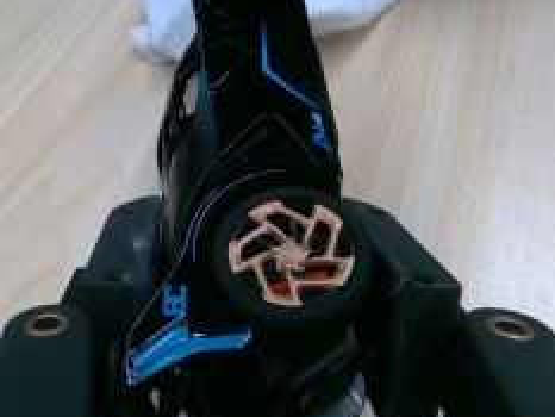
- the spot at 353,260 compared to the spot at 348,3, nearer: spot at 353,260
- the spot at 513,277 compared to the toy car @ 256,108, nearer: toy car @ 256,108
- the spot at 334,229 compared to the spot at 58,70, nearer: spot at 334,229
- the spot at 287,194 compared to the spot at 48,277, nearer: spot at 287,194
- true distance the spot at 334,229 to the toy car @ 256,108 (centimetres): 2.6
